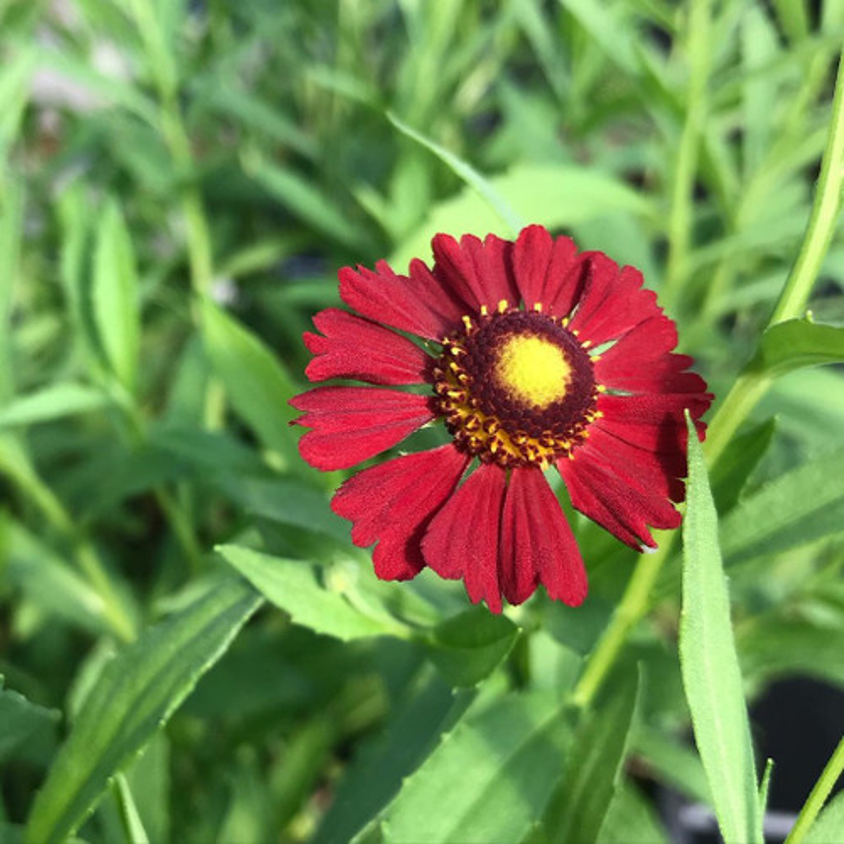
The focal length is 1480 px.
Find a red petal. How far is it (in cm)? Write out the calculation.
Location: (470, 535)
Edges: (471, 600), (481, 465)
Span in the image = sqrt((481 - 471)**2 + (600 - 465)**2) = 135 px
Physical span ~ 1.5 cm
Distance = focal length * physical span / span in the image = 1480 * 1.5 / 135 = 16.4 cm
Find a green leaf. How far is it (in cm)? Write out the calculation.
Location: (527, 201)
Edges: (392, 255), (625, 184)
Span in the image = sqrt((625 - 392)**2 + (255 - 184)**2) = 244 px
Physical span ~ 4.1 cm
Distance = focal length * physical span / span in the image = 1480 * 4.1 / 244 = 24.9 cm
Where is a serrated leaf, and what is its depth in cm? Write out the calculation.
Location: (117, 296)
Edges: (110, 203), (127, 389)
Span in the image = sqrt((127 - 110)**2 + (389 - 203)**2) = 187 px
Physical span ~ 3.2 cm
Distance = focal length * physical span / span in the image = 1480 * 3.2 / 187 = 25.3 cm
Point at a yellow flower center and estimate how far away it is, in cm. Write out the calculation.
Location: (515, 387)
Edges: (443, 338), (586, 436)
Span in the image = sqrt((586 - 443)**2 + (436 - 338)**2) = 173 px
Physical span ~ 2.1 cm
Distance = focal length * physical span / span in the image = 1480 * 2.1 / 173 = 18.0 cm
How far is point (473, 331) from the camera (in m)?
0.180
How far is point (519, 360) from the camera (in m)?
0.178
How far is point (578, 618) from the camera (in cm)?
18.9
